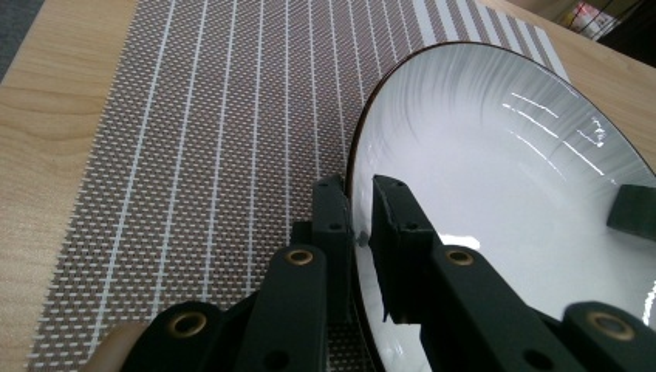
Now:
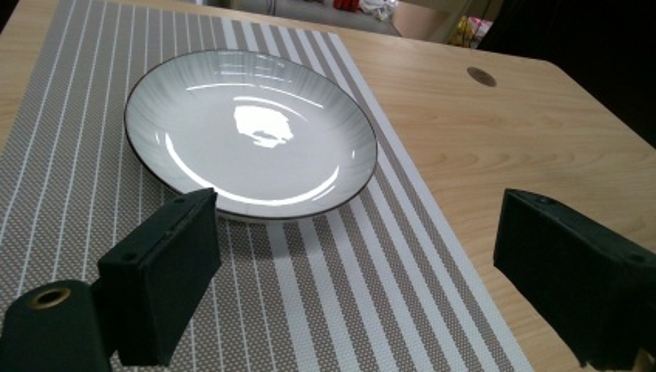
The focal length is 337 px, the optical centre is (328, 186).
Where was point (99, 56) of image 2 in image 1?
[240, 16]
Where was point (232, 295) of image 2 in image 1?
out of view
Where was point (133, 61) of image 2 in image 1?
[293, 36]
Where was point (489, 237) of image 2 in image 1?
out of view
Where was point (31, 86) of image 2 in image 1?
[127, 68]
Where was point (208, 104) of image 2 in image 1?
[420, 160]
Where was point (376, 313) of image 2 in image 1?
out of view
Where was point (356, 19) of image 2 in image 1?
out of view
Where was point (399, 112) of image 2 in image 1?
hidden
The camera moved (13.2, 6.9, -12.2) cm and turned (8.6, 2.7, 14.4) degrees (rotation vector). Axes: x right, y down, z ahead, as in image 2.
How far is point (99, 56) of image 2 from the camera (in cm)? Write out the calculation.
Same point in image 1: (240, 16)
Lens distortion: small
Without the rotation = (240, 16) rotated by (-8.6, -2.7, -14.4) degrees = (196, 100)
Shift in x = 196 − 99 = 97 px
Pixels from centre = 196 − 328 = -132 px
Depth = (focal length × move right − pixels from centre × move ahead) ÷ shift = (337 × 13.2 − (-132) × (-12.2)) ÷ 97 = (4448.4 − 1610.4) ÷ 97 = 2838 ÷ 97 = 29.3 cm
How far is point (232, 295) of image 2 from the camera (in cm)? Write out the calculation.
Same point in image 1: out of view, so can't triangulate
Depth by eye ≈ 19.1 cm
